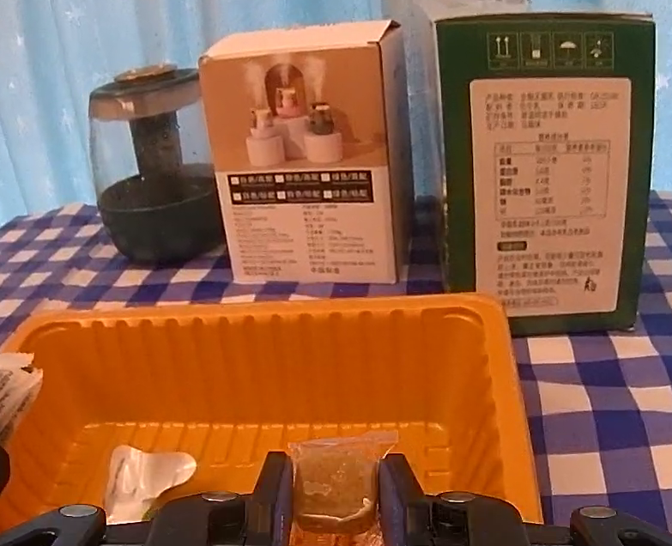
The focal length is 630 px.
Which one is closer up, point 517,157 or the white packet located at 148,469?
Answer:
white packet located at 148,469
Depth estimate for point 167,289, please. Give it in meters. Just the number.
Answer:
0.519
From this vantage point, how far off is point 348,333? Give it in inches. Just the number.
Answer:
12.9
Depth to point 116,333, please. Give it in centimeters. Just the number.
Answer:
34.5
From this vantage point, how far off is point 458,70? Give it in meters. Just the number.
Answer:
0.334
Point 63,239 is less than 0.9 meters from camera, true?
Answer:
yes
